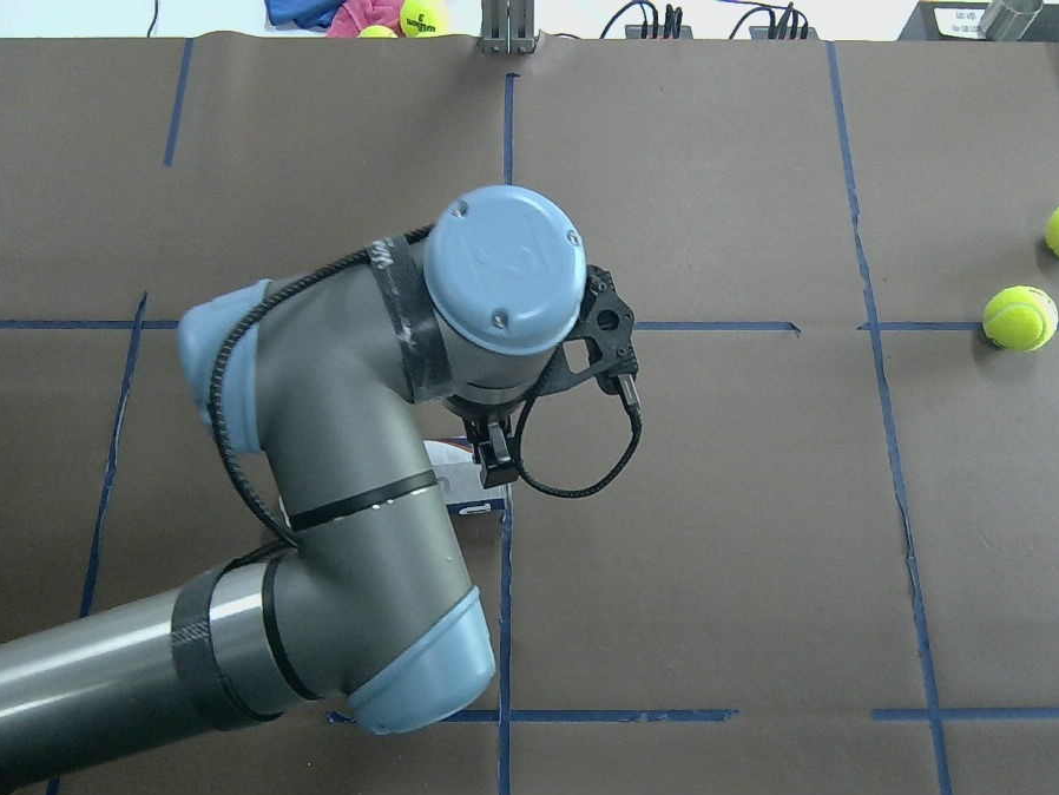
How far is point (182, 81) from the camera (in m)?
1.012
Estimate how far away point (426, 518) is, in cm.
39.0
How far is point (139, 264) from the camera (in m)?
0.923
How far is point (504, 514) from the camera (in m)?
0.822
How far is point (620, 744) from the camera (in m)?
0.745
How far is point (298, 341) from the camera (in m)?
0.377
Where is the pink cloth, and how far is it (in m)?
(354, 15), 1.160 m
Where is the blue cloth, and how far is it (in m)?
(315, 14), 1.171 m
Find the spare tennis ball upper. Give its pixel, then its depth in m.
(418, 18), 1.124 m
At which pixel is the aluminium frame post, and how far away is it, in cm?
(506, 26), 99.0 cm
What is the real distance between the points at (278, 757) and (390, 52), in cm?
81.7
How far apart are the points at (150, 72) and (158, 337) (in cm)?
37.2
